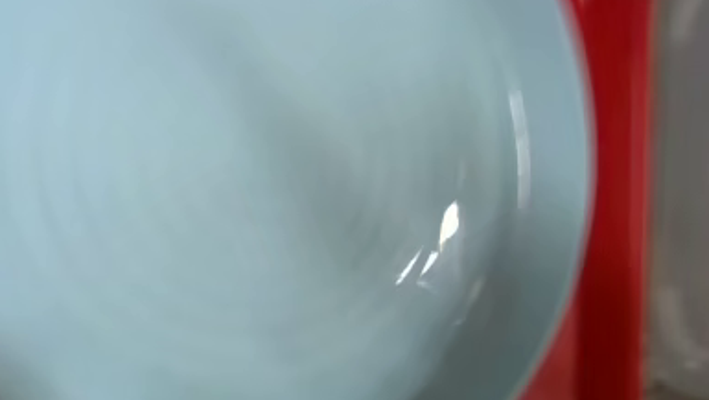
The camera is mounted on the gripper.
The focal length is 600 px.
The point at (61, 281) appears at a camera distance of 0.13 meters.
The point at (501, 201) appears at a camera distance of 0.18 meters.
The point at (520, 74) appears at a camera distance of 0.18 meters.
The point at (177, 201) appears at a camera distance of 0.14 meters.
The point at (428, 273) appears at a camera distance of 0.17 meters.
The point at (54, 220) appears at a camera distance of 0.13 meters.
